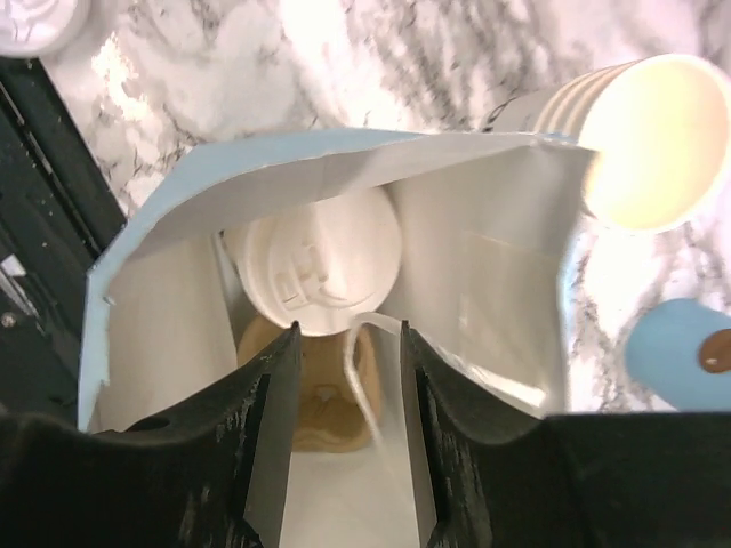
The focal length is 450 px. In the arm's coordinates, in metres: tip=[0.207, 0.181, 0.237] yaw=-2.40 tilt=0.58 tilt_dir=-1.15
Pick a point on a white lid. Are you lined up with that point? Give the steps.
White lid: at (37, 27)
Where the gripper would land: (322, 262)
Error right in the image ~ -0.157 m
Error up in the image ~ 0.126 m
Image right, in the arm's axes = (cos(yaw), sin(yaw)) = (cos(-2.40), sin(-2.40)) = (-0.737, -0.675)
Image up, in the arm's axes = (-sin(yaw), cos(yaw)) = (0.675, -0.737)
Move = error right * image right + error up * image up = -0.157 * (-0.737, -0.675) + 0.126 * (0.675, -0.737) = (0.201, 0.013) m
Target = tip + move = (0.207, 0.181) + (0.201, 0.013) = (0.408, 0.194) m
Length of the move = sqrt(0.201**2 + 0.013**2) = 0.201 m
Lined up (within 0.02 m)? 0.201 >= 0.02, so no
